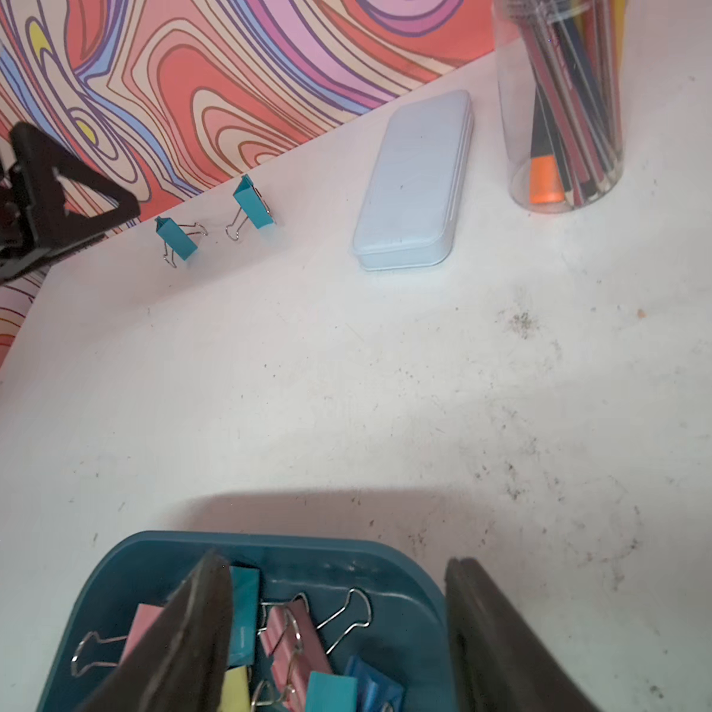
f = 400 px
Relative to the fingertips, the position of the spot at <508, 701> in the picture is lower.
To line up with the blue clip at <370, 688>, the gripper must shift right.
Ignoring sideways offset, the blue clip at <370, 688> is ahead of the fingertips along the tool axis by 6 cm.
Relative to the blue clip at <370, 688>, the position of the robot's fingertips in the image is higher.
